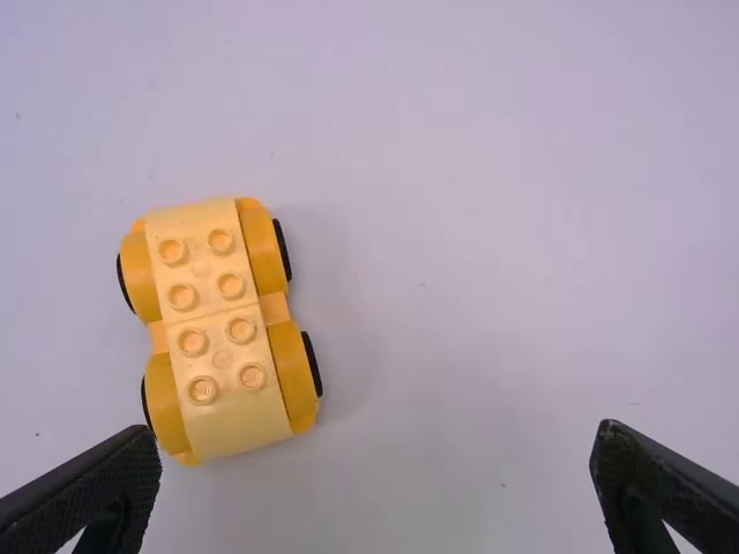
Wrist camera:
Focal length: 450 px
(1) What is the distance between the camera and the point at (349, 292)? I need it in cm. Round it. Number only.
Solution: 20
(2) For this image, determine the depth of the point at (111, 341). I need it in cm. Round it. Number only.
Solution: 18
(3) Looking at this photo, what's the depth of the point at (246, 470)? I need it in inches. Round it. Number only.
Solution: 7
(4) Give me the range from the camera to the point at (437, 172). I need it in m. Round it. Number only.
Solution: 0.22
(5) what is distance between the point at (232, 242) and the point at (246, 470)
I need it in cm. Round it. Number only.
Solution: 9
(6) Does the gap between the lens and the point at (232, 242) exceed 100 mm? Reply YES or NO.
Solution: YES.
